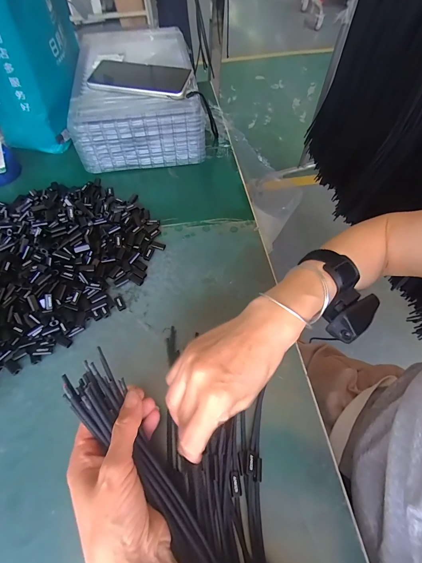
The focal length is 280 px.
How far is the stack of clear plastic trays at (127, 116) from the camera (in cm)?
53.5
